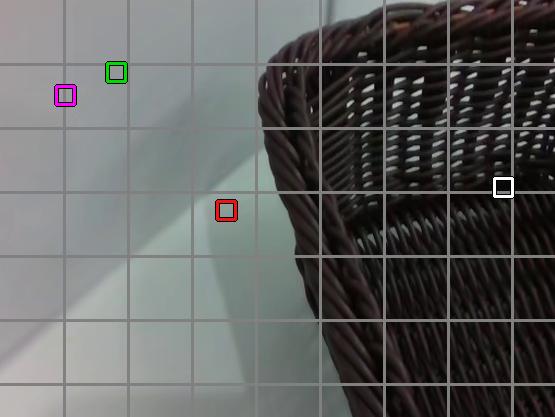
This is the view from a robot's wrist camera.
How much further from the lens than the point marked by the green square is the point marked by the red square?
Approximately 13.3 centimetres

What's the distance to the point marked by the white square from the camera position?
Approximately 41.3 centimetres

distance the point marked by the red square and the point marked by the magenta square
Approximately 15.8 centimetres

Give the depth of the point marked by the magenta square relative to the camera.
Approximately 24.8 centimetres

